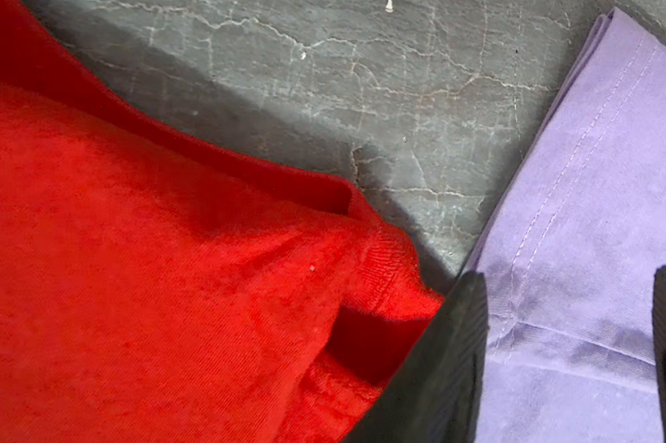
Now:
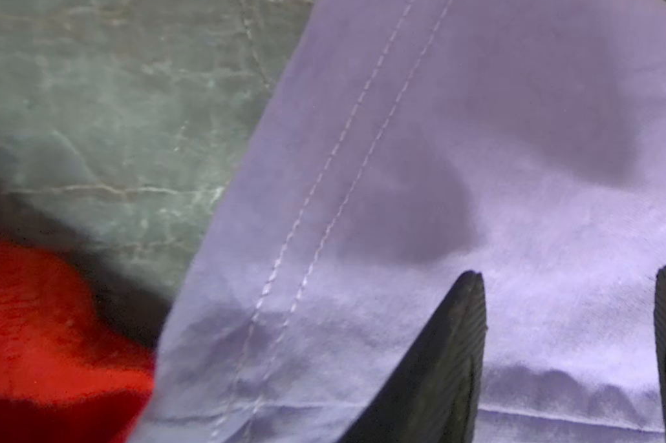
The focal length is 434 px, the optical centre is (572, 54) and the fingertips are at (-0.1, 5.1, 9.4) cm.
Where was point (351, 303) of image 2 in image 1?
[557, 268]
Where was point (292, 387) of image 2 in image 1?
[530, 313]
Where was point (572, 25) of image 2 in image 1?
out of view
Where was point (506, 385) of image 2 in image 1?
[633, 341]
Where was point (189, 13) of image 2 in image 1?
[489, 94]
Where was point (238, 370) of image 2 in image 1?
[510, 295]
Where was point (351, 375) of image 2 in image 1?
[558, 312]
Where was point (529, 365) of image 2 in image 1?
[644, 330]
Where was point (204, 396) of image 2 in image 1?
[499, 305]
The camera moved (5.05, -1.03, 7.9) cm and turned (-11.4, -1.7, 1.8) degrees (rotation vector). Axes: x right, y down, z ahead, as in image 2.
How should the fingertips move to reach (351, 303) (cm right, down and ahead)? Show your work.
Match in image 1: (557, 268)
Lens distortion: small
Corrected for the turn = (557, 268) rotated by (11.4, 1.7, -1.8) degrees = (575, 169)
Shift in x = 575 - 351 = 224 px
Pixels from centre = 575 - 572 = 3 px
Depth = (focal length · move right - pixels from centre · move ahead) / shift = (434 · 5.05 - 3 · 7.9) / 224 = (2191.7 - 23.7) / 224 = 2168 / 224 = 9.7 cm
Right of the camera ≈ -4.9 cm
Down from the camera ≈ 5.2 cm
From the fingertips = (right, down, depth) - fingertips = (-4.9, 5.2, 9.7) - (-0.1, 5.1, 9.4) = (-4.8, 0.1, 0.3) cm
Between the fingers? maybe
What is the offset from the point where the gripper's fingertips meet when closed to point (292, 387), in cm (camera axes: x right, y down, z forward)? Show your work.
Match in image 1: (530, 313)
Lens distortion: small
Corrected for the turn = (530, 313) rotated by (11.4, 1.7, -1.8) degrees = (552, 208)
Shift in x = 552 - 292 = 260 px
Pixels from centre = 552 - 572 = -20 px
Depth = (focal length · move right - pixels from centre · move ahead) / shift = (434 · 5.05 - (-20) · 7.9) / 260 = (2191.7 - (-158)) / 260 = 2349.7 / 260 = 9.0 cm
Right of the camera ≈ -5.8 cm
Down from the camera ≈ 6.5 cm
From the fingertips = (right, down, depth) - fingertips = (-5.8, 6.5, 9.0) - (-0.1, 5.1, 9.4) = (-5.7, 1.4, -0.4) cm
Between the fingers? no
